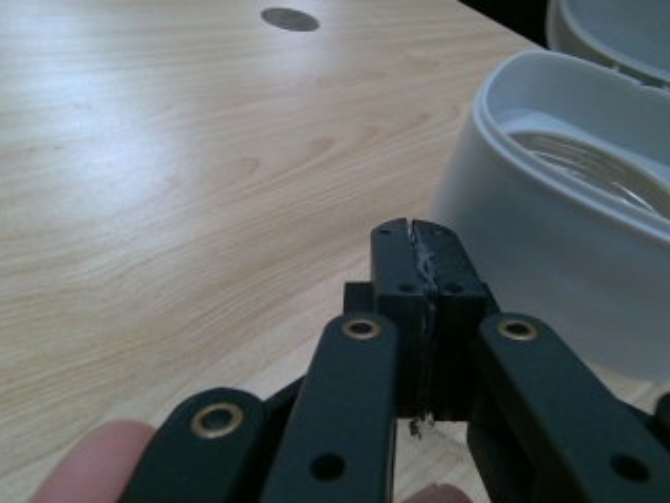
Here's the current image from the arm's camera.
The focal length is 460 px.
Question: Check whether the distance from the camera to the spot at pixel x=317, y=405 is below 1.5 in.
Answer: no

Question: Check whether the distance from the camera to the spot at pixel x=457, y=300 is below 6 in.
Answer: yes

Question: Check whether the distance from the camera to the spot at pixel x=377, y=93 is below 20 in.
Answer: yes

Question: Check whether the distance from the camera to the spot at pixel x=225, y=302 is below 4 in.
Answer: no

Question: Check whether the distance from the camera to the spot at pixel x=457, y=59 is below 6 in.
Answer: no

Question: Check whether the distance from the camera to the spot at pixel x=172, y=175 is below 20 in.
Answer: yes

